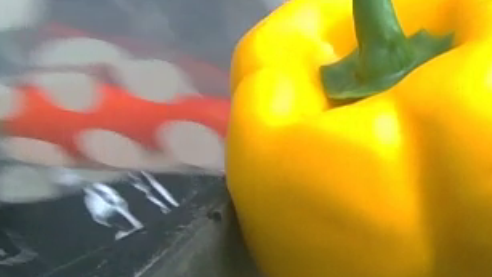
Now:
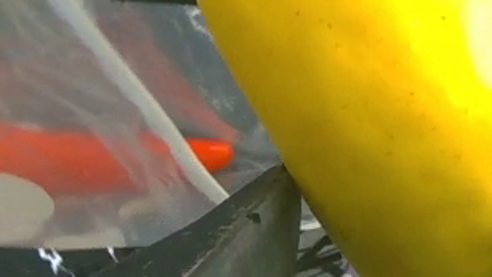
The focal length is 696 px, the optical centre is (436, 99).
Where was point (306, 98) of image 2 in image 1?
moved
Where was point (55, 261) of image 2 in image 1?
hidden
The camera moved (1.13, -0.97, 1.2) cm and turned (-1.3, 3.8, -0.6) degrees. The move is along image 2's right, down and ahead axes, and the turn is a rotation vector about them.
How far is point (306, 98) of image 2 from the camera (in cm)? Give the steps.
Match in image 1: it moved, so can't triangulate
Estimated depth ~ 12.0 cm
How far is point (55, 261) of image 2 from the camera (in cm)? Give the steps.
Match in image 1: hidden, so can't triangulate
Estimated depth ~ 41.2 cm
